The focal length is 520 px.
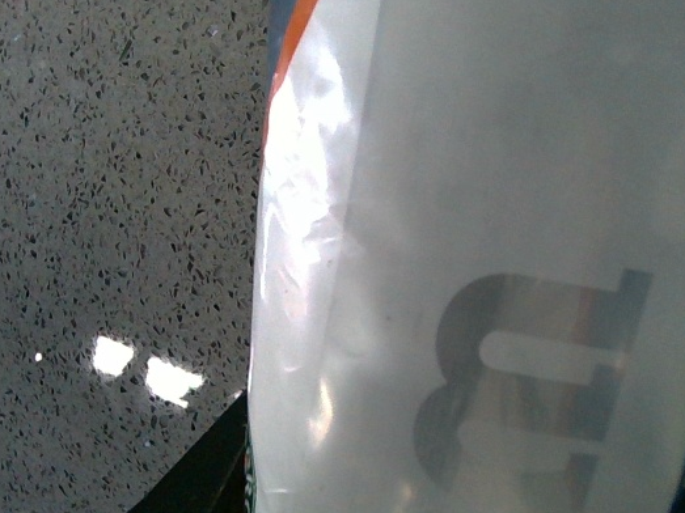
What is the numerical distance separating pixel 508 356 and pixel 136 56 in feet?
0.480

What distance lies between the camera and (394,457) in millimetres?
64

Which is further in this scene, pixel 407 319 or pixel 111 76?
pixel 111 76

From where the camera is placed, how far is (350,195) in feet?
0.210

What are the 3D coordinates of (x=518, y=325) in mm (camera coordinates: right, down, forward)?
(21, 8, 61)

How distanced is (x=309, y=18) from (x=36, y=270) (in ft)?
0.516

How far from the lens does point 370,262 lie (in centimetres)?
6.4

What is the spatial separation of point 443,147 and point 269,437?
0.045 meters

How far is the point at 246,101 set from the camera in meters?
0.146

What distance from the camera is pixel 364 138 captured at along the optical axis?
6.3 centimetres

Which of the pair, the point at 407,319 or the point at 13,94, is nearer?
the point at 407,319

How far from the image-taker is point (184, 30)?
15.2cm

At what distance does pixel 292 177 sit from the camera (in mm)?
68

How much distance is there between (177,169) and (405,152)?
0.110m

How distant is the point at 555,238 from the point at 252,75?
0.357 feet

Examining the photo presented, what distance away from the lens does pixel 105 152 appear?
166mm

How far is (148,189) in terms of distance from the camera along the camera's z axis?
160mm

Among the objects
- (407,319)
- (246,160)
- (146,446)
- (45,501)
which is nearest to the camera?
(407,319)

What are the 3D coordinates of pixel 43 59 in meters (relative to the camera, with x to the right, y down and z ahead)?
(-0.099, -0.065, 0.173)

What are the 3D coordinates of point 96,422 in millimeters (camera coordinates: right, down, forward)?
(-83, 56, 174)

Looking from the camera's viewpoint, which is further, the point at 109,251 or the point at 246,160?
the point at 109,251

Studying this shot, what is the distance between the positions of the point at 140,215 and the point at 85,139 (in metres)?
0.033

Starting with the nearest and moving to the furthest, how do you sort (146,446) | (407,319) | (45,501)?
(407,319), (146,446), (45,501)
